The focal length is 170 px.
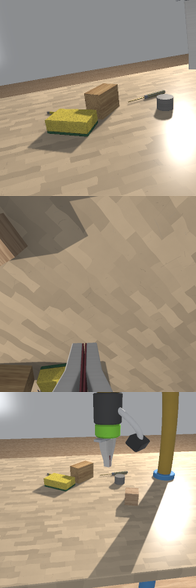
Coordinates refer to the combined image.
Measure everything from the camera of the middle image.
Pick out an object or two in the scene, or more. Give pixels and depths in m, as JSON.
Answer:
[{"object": "sponge", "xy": [50, 377], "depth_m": 0.313}, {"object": "block", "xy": [3, 379], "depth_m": 0.306}]

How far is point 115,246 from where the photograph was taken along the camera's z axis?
8.77 inches

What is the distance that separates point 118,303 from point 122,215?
0.12 meters

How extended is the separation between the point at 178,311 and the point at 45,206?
0.792ft

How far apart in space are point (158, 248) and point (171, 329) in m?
0.15

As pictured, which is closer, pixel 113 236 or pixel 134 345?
pixel 113 236

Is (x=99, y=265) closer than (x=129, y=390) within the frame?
Yes

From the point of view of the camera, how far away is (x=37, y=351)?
1.035ft

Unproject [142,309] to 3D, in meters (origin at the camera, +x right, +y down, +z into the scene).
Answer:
(0.069, 0.024, 0.275)

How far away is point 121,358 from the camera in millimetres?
332

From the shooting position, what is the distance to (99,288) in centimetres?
25.3

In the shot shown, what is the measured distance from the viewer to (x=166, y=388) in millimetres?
387

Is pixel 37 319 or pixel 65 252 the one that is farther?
pixel 37 319

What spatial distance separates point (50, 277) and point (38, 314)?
6.8 centimetres

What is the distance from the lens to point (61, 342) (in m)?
0.31

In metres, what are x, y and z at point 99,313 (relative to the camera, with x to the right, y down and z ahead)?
(0.003, 0.031, 0.276)

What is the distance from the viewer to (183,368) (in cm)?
35.3

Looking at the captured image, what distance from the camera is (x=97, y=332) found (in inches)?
11.68
